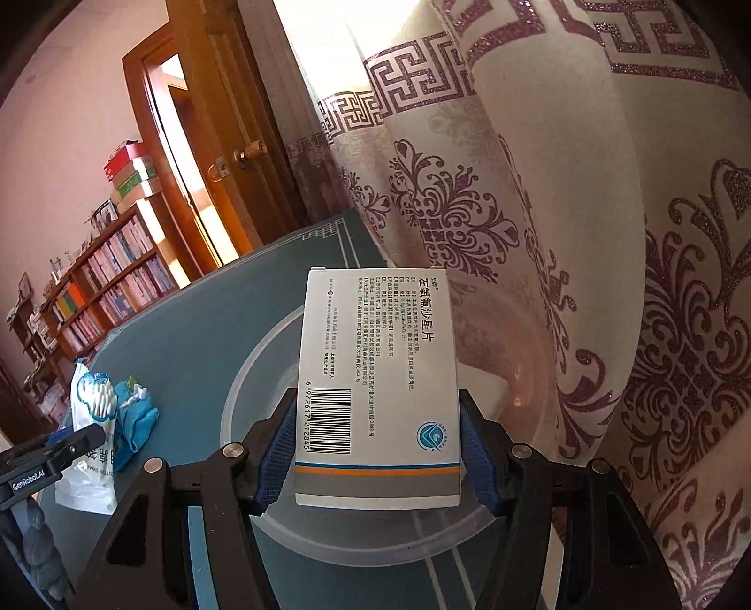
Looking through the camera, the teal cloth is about 0.22 metres away.
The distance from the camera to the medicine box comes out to 0.11 metres.
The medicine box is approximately 0.06 metres in width.
